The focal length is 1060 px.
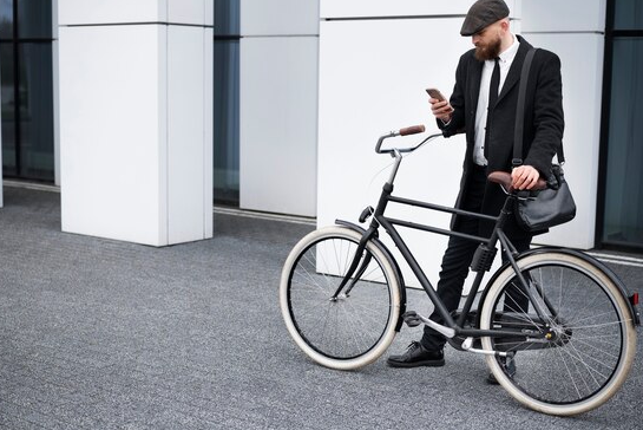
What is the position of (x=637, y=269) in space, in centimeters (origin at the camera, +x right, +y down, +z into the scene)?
(267, 46, 888)

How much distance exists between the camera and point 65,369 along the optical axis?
18.4ft

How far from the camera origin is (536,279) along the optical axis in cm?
491

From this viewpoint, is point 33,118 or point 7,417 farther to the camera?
point 33,118

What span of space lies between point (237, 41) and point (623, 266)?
5.61 metres

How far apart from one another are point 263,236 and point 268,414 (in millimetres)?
5466

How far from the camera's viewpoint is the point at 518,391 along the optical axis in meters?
5.02

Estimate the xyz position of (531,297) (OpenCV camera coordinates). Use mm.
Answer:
(968, 378, 4852)

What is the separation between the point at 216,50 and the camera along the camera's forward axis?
12.8m

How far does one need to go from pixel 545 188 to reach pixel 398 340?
5.98 ft

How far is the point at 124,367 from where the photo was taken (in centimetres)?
567

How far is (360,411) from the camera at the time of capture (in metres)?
4.97

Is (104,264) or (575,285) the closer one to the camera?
(575,285)

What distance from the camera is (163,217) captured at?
9.74 m

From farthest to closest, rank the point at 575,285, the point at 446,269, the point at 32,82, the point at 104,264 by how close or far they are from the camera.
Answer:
the point at 32,82 → the point at 104,264 → the point at 446,269 → the point at 575,285

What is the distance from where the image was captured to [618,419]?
4.90m

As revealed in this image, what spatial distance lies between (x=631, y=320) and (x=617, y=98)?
5.54 metres

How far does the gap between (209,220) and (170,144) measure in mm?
928

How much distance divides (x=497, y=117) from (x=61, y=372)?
2.61 metres

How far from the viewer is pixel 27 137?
15.5 m

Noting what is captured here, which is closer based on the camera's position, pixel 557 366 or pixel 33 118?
pixel 557 366

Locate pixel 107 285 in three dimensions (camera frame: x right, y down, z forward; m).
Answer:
(-1.59, 0.52, 7.90)

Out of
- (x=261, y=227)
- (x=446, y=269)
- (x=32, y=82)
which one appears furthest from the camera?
(x=32, y=82)
